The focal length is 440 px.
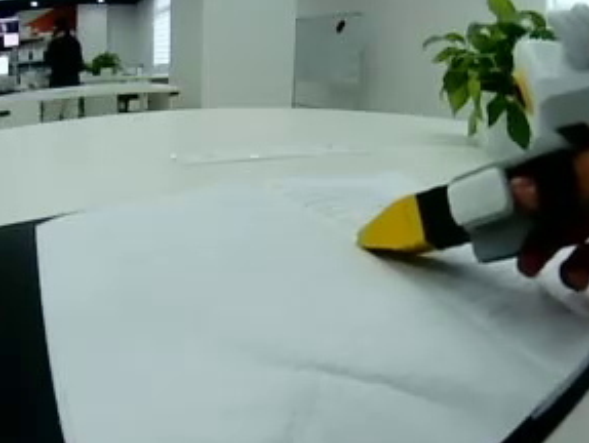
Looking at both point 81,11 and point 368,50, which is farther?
point 81,11

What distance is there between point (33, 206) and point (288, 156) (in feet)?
1.065

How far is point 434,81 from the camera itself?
284.8 centimetres

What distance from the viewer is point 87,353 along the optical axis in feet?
0.517

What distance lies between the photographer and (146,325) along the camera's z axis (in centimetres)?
18.1

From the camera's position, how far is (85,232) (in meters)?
0.275

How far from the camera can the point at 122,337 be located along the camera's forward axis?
17.1 centimetres

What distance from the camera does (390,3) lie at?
3.027m

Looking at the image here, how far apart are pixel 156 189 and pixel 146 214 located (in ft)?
0.272

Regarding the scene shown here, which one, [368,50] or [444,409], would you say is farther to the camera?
[368,50]

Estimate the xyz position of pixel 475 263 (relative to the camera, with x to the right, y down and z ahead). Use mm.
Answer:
(118, 24, 262)

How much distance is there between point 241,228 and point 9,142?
0.605m

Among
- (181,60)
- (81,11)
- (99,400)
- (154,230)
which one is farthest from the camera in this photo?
(81,11)

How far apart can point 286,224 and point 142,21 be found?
7.298m

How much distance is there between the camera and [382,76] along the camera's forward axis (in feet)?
10.568

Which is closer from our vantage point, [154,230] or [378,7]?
[154,230]

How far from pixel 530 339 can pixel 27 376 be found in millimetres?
229

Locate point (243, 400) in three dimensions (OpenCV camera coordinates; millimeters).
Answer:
(-17, 63, 142)

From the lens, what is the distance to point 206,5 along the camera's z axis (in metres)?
2.546

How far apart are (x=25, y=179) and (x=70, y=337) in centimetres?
33.3

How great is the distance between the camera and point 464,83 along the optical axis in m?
0.867

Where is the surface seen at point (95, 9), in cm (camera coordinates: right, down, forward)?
(-303.7, -357.4, 587.9)

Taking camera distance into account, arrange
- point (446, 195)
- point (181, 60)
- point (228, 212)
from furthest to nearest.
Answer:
point (181, 60) → point (228, 212) → point (446, 195)
